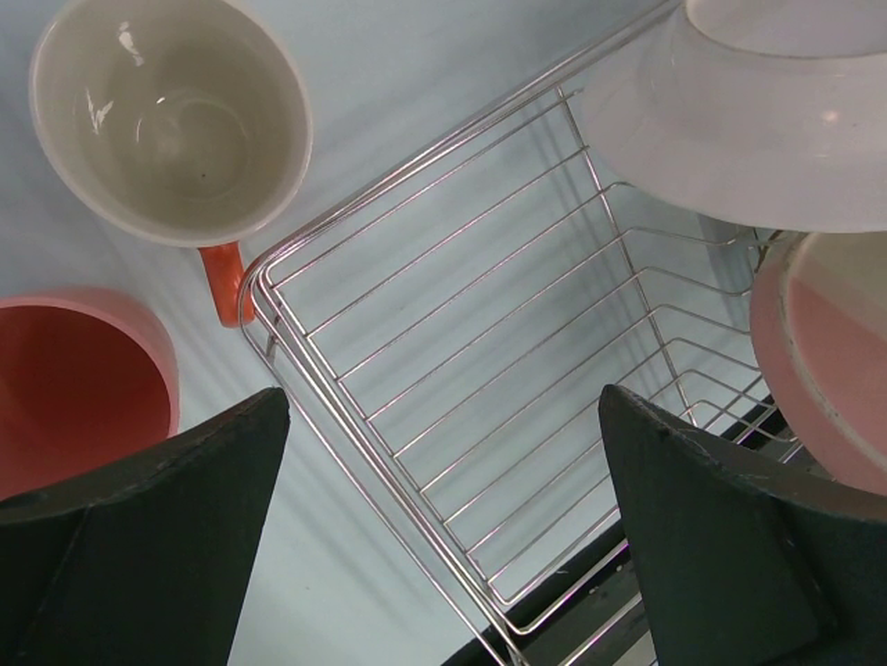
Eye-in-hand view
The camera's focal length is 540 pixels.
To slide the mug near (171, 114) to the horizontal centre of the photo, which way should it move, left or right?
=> right
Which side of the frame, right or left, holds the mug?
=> left
